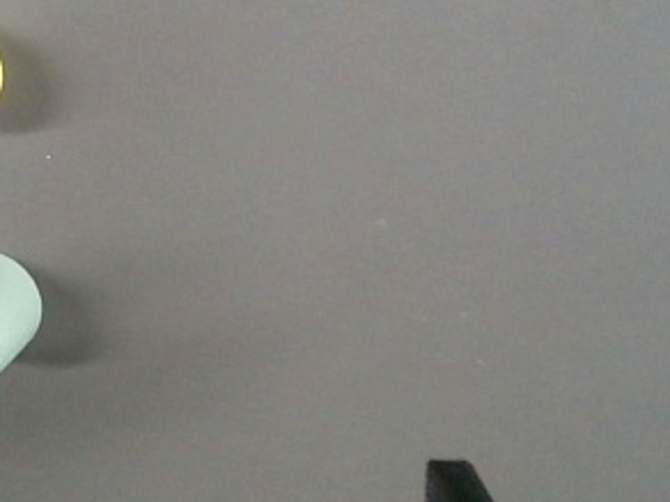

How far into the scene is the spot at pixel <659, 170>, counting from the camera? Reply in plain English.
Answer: Close to 617 mm.
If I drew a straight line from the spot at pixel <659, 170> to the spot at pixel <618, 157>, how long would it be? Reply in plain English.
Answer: roughly 30 mm
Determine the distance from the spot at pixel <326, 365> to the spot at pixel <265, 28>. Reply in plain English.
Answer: roughly 233 mm
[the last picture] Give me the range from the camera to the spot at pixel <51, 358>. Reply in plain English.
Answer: Roughly 592 mm from the viewpoint.
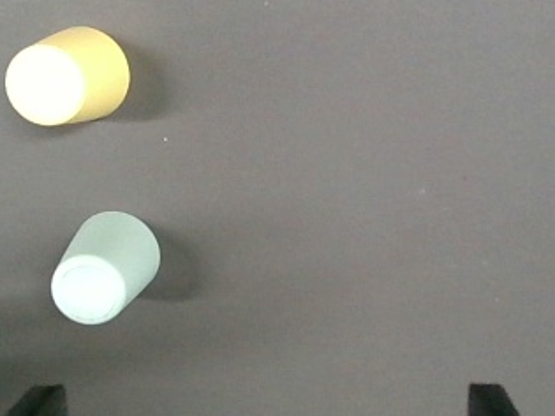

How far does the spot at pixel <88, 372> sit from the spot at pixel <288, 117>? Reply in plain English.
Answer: The distance is about 298 mm.
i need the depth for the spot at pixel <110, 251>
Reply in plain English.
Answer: 530 mm or so.
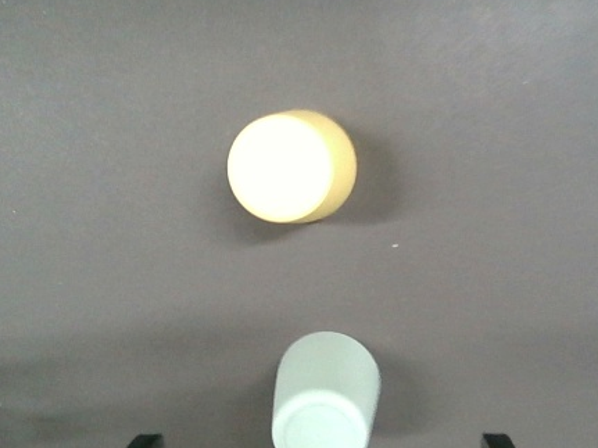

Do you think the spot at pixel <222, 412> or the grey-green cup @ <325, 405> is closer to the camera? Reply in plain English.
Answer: the grey-green cup @ <325, 405>
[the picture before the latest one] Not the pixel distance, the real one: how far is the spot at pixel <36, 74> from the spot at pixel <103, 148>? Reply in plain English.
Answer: 113 mm or so.
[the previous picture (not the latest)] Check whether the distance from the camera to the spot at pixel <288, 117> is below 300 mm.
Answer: no
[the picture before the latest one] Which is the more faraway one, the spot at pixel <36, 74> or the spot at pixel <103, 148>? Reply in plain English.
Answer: Probably the spot at pixel <103, 148>.
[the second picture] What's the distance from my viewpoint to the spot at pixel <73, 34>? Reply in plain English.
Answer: 525 mm or so.
